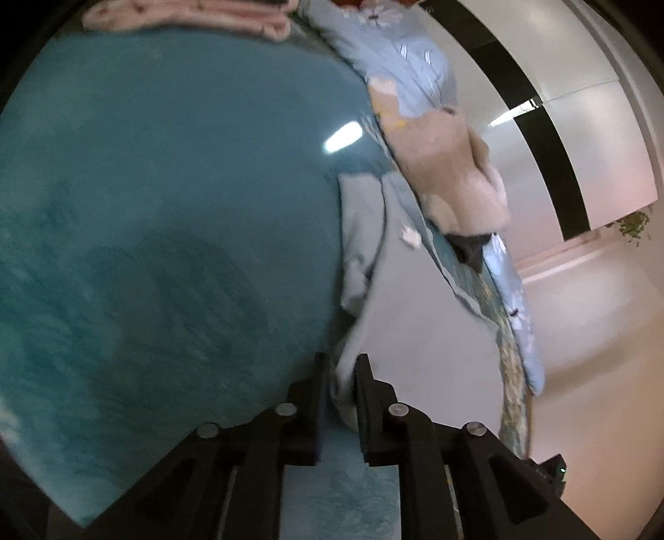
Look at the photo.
> Point to a beige fluffy garment. Don't guess: give "n/a" if it isn't shown.
column 452, row 174
> I want to know how far the teal bedspread at column 165, row 207 is from the camera. Don't guess: give "n/a" if it isn't shown.
9.4 centimetres.
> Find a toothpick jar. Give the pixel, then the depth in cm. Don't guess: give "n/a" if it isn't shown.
n/a
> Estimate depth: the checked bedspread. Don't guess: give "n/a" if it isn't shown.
n/a
> Of pixel column 335, row 488 and pixel column 179, row 428, is the latter farther from the camera?
Nope.
